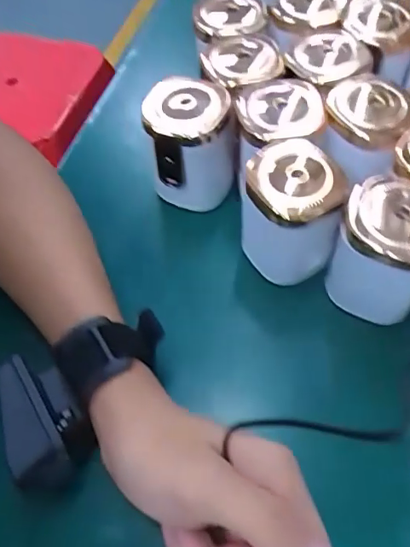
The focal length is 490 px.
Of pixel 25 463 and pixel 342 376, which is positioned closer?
pixel 25 463

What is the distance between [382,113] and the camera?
31.4 cm

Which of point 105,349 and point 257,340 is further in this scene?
point 257,340

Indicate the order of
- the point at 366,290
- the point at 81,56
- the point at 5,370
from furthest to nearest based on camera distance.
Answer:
the point at 81,56, the point at 366,290, the point at 5,370

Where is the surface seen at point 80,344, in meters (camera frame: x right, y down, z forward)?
(-0.064, 0.037, 0.253)

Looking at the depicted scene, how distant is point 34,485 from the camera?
0.24 meters

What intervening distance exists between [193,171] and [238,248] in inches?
2.43

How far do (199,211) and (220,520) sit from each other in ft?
0.75

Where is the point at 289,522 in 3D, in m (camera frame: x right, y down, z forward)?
(0.033, 0.096, 0.186)

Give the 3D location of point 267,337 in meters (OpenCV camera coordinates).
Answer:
(0.045, 0.046, 0.350)

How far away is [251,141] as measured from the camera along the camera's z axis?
30.8 cm

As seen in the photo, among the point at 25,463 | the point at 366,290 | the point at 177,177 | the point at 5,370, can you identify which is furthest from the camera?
the point at 177,177

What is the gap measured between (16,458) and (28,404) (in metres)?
0.03

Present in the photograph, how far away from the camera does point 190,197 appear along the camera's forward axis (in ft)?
1.16

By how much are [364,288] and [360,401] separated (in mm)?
87

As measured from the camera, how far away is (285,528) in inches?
7.23

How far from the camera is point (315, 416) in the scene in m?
0.35

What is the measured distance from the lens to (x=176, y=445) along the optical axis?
20.5 cm

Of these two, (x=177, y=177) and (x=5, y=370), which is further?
(x=177, y=177)

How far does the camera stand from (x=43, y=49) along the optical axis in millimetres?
983

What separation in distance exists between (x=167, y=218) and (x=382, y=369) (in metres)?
0.19

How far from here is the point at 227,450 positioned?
0.20m

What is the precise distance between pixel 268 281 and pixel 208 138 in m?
0.10
